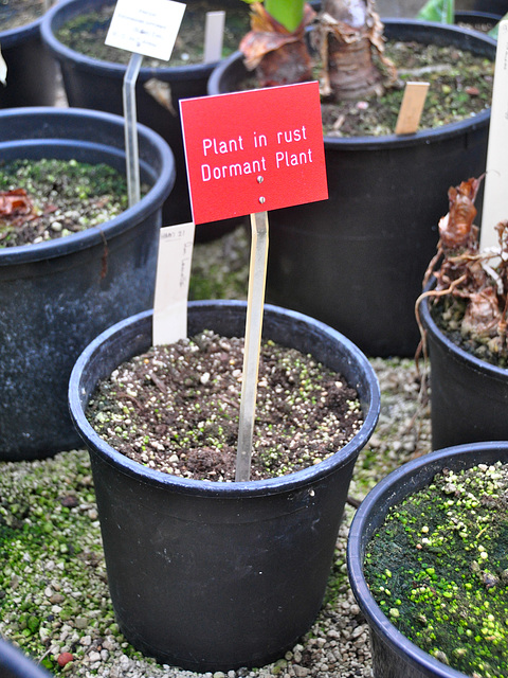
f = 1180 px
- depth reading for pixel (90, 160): 1227 millimeters
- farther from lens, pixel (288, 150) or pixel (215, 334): pixel (215, 334)
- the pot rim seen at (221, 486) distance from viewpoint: 805 millimeters
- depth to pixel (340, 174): 1166 millimeters
